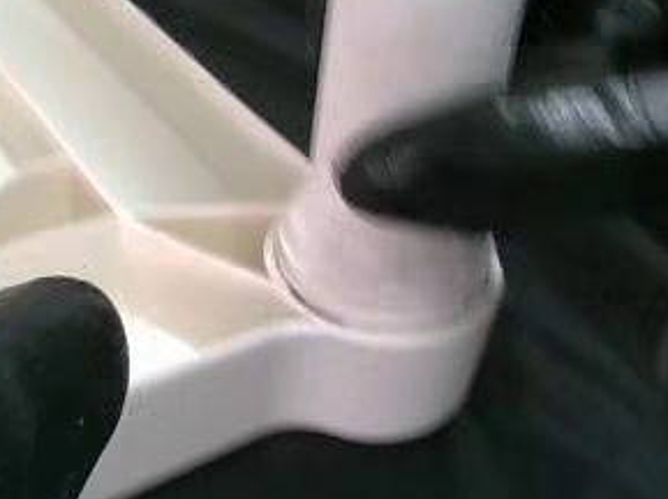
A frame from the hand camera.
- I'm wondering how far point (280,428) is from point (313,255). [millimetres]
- 45 mm
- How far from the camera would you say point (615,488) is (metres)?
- 0.215 m
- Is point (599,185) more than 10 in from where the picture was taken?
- no
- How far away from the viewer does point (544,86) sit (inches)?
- 7.1 in
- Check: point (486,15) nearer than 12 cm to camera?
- no
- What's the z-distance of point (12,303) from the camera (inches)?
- 3.4 in
